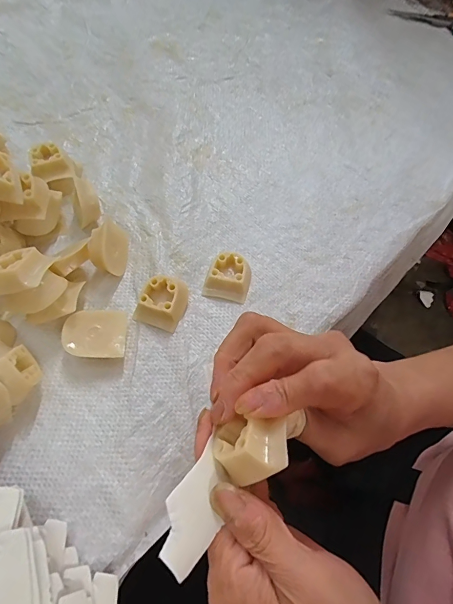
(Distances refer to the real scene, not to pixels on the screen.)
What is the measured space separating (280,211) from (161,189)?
0.400 ft

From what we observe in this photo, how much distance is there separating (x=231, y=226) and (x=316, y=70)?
28.4 cm

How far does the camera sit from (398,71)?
488 mm

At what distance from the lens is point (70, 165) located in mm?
359

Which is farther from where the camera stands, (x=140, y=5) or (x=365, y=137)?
(x=140, y=5)

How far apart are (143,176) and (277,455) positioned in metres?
0.314

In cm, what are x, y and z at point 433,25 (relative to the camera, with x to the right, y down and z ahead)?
(31.1, -41.6, 55.3)

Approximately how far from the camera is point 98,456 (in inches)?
10.11

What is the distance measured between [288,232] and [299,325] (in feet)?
0.325

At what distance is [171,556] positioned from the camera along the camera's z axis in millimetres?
144

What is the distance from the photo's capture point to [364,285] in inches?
13.35

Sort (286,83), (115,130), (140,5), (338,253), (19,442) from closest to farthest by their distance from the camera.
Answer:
1. (19,442)
2. (338,253)
3. (115,130)
4. (286,83)
5. (140,5)

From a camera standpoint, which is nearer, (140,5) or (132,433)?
(132,433)

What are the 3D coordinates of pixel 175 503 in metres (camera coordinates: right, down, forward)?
(-0.022, 0.086, 0.157)

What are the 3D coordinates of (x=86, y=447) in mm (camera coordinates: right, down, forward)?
(-99, 103, 260)

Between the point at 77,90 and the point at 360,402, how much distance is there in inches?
18.57

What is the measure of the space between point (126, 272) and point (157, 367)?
3.71 inches

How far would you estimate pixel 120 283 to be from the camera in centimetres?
32.5

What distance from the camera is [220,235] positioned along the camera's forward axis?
0.355m

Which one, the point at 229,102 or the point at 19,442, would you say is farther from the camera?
the point at 229,102

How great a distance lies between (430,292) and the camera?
116.5 cm

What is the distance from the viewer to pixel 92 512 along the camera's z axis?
0.792 feet

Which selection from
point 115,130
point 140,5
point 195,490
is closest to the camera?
point 195,490
